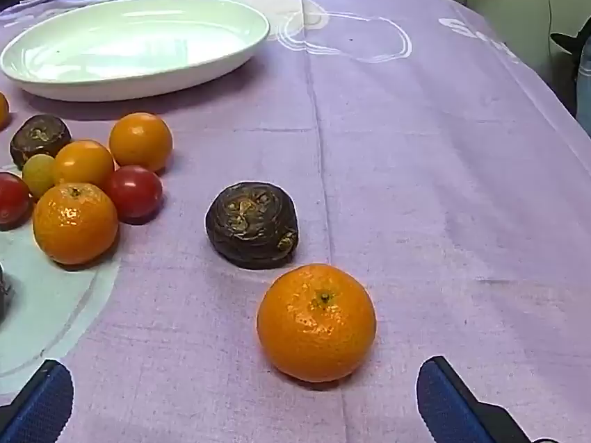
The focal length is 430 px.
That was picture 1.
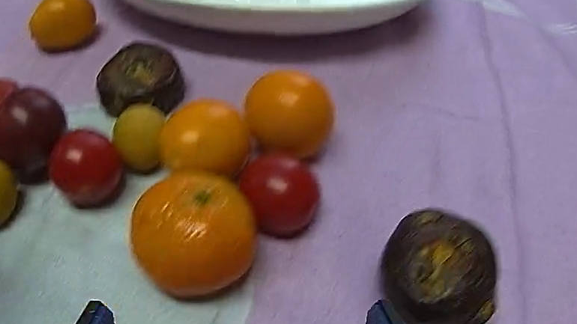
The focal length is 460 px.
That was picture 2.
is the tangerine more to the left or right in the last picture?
Left.
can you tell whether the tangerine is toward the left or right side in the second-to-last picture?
Left.
